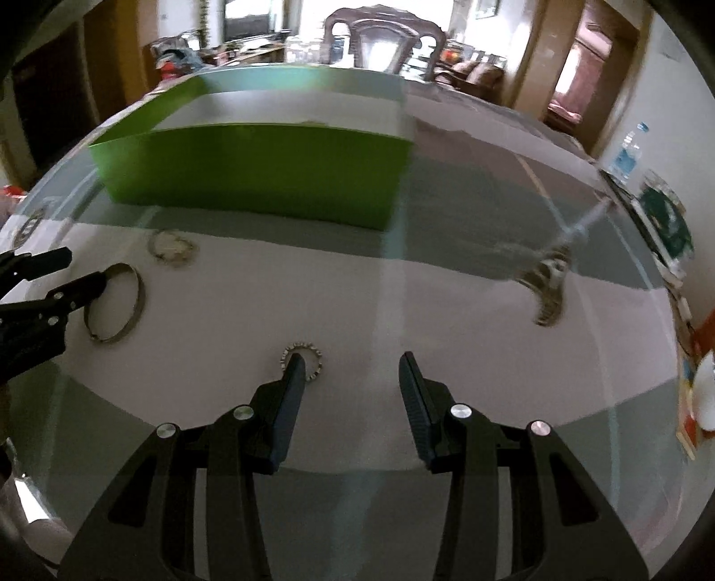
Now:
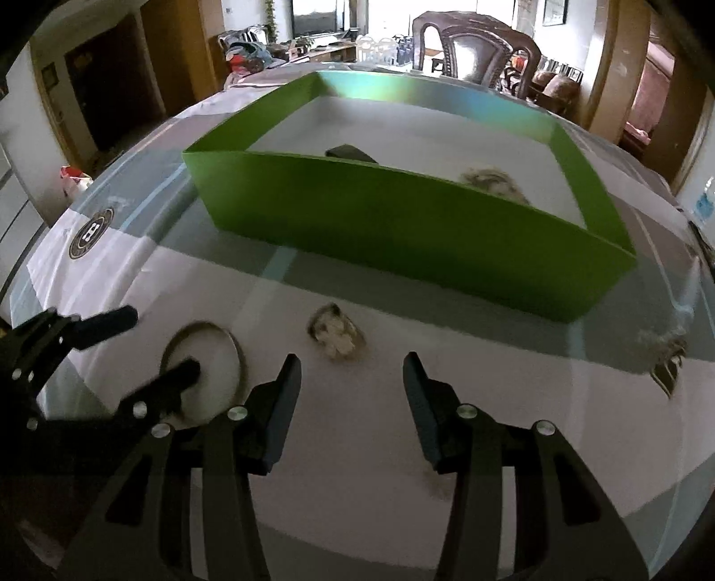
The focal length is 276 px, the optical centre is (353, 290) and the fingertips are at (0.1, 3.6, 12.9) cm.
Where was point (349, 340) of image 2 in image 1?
[174, 249]
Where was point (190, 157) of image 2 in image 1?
[93, 149]
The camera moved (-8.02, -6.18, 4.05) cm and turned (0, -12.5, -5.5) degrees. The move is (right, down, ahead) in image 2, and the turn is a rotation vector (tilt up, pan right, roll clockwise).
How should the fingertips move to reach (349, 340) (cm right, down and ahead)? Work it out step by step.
Match in image 1: (174, 249)
Lens distortion: too large to triangulate
Depth ≈ 13.7 cm
Right of the camera = (x - centre x) * depth / focal length = (349 - 353) * 13.7 / 276 = -0.2 cm
Down from the camera = (y - centre y) * depth / focal length = (340 - 290) * 13.7 / 276 = 2.5 cm
From the fingertips = (right, down, depth) - fingertips = (-0.2, 2.5, 13.7) - (0.1, 3.6, 12.9) = (-0.3, -1.1, 0.8) cm
Is that point where the fingertips would close? maybe
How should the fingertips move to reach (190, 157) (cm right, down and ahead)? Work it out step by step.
Match in image 1: (93, 149)
Lens distortion: too large to triangulate
Depth ≈ 13.5 cm
Right of the camera ≈ -10.2 cm
Down from the camera ≈ -8.3 cm
From the fingertips = (right, down, depth) - fingertips = (-10.2, -8.3, 13.5) - (0.1, 3.6, 12.9) = (-10.3, -11.9, 0.6) cm
Is that point where the fingertips would close? no
